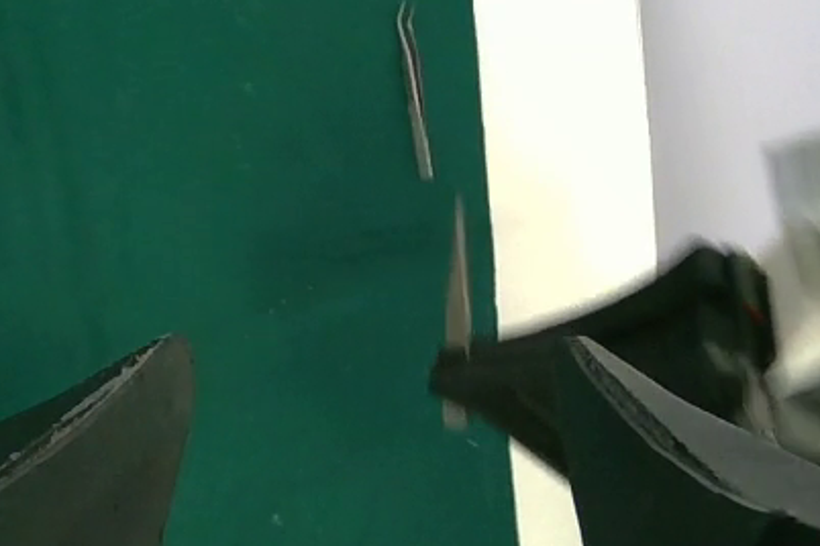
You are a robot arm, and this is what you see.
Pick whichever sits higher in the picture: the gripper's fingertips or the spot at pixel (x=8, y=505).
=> The gripper's fingertips
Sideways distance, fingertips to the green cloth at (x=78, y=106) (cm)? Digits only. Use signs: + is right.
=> -15.0
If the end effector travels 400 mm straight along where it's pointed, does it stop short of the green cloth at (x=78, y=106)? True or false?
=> False
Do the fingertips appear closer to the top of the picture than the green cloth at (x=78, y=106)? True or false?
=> False
